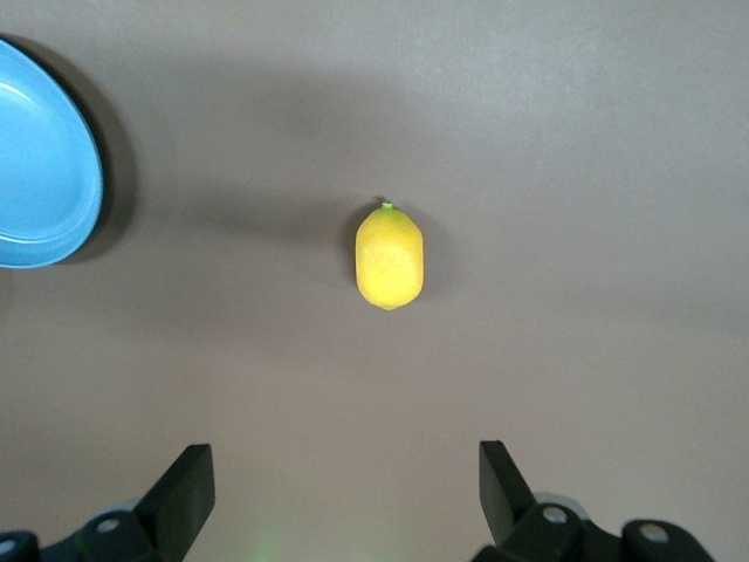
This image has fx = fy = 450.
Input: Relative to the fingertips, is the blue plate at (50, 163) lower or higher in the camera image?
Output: higher
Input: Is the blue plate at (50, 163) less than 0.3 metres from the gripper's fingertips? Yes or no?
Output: no
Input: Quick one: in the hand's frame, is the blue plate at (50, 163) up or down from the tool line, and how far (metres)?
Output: 0.136 metres up
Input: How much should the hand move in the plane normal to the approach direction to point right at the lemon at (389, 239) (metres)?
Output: 0.022 metres right, 0.071 metres up
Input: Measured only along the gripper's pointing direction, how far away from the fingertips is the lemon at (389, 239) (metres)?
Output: ~0.201 metres
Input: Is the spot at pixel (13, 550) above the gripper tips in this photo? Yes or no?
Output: no
